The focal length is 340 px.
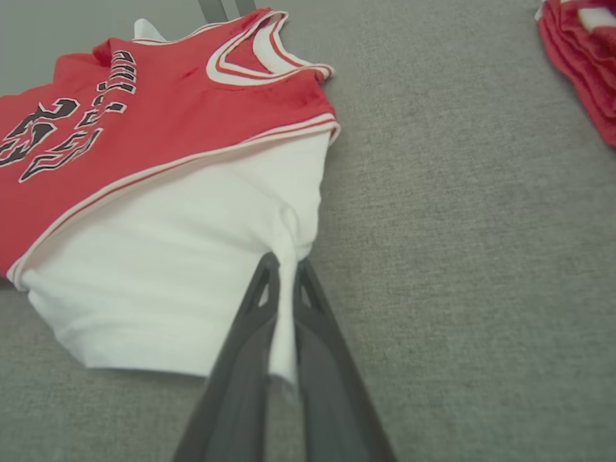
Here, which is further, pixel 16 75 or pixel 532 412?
pixel 16 75

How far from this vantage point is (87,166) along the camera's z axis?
0.197 meters

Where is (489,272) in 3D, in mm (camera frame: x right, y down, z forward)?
(62, 14, 123)

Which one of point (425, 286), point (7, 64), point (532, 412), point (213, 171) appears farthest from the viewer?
point (7, 64)

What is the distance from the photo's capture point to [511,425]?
9.8 centimetres

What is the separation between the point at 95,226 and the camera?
153 mm

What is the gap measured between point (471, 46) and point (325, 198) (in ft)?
0.457

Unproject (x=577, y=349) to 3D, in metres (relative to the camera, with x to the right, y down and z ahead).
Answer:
(0.078, 0.035, 0.105)

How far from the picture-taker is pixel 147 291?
13.4cm

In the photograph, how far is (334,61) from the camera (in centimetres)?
22.8

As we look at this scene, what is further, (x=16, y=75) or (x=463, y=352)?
(x=16, y=75)

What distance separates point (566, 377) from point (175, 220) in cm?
14.8

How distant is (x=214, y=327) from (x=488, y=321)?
91 mm

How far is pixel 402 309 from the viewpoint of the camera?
0.398ft

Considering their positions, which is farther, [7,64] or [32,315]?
[7,64]

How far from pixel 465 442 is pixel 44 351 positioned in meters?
0.165

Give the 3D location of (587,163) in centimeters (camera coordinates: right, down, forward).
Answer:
(10.9, -2.7, 14.2)

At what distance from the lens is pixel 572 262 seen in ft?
0.393

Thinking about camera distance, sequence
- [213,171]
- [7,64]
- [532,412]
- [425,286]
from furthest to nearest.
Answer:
[7,64] → [213,171] → [425,286] → [532,412]

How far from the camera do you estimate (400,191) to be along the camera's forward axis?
15.0cm

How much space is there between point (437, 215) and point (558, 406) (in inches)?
2.79

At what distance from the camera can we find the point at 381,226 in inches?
5.57

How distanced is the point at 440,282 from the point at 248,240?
0.234ft
